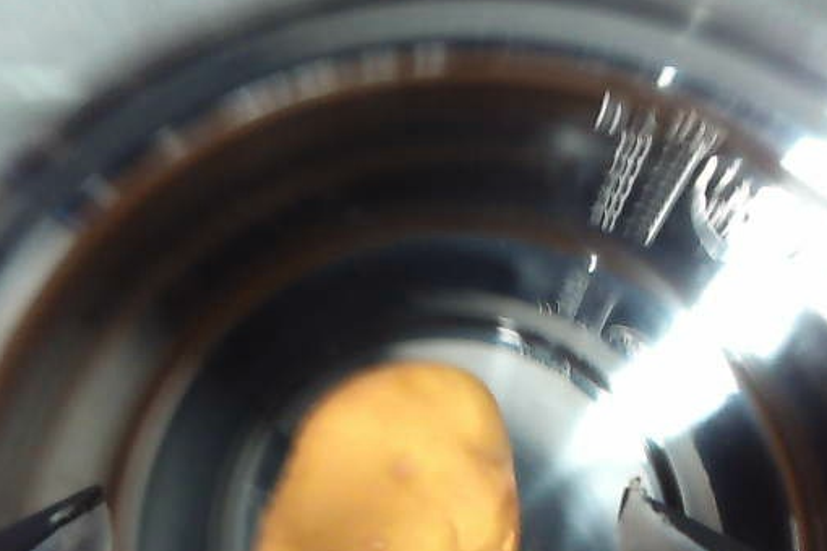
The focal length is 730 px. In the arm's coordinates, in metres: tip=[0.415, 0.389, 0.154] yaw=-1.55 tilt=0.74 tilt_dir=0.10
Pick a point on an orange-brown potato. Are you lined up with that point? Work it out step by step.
Orange-brown potato: at (386, 532)
Going straight down, the gripper lands at: (370, 521)
Offset right in the image ≈ 0.003 m
Offset up in the image ≈ -0.002 m
Image right, in the arm's axes = (cos(yaw), sin(yaw)) = (cos(-1.55), sin(-1.55)) = (0.021, -1.000)
Image up, in the arm's axes = (-sin(yaw), cos(yaw)) = (1.000, 0.021)
Move = offset right · image right + offset up · image up = 0.003 · (0.021, -1.000) + (-0.002) · (1.000, 0.021) = (-0.002, -0.003) m
Goal = tip + move = (0.415, 0.389) + (-0.002, -0.003) = (0.413, 0.386) m
Length of the move = √((-0.002)² + (-0.003)²) = 0.004 m
Lined up (within 0.02 m)? 0.004 < 0.02, so yes
